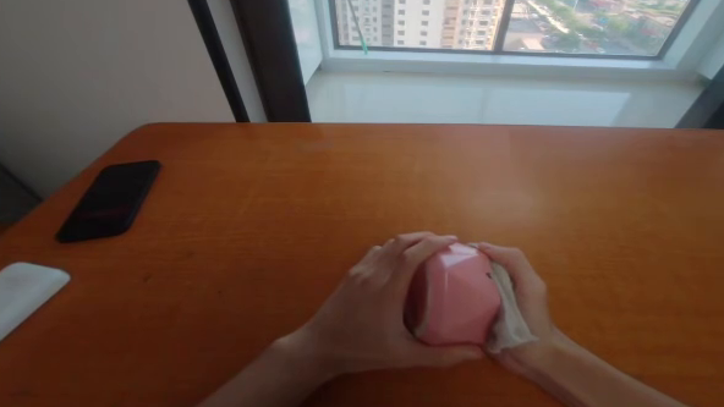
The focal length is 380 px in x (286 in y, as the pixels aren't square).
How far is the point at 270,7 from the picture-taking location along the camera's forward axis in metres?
0.568

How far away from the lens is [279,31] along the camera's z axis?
61.9 centimetres

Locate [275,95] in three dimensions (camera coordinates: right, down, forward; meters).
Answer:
(-0.181, -0.290, 0.756)

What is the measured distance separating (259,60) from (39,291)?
50.8 cm

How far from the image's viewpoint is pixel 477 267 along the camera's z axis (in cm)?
35.5

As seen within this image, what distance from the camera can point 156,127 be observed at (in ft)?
2.533

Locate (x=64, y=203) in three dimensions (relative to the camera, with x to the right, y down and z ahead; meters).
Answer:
(-0.420, -0.011, 0.616)

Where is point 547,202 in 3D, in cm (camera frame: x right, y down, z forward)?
(25.5, -0.1, 51.9)

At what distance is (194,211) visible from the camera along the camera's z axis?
0.566 metres

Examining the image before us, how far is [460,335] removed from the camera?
0.348 metres

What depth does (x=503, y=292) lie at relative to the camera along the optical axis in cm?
35.0

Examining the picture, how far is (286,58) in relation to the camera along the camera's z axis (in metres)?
0.675

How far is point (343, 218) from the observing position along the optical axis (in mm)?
527
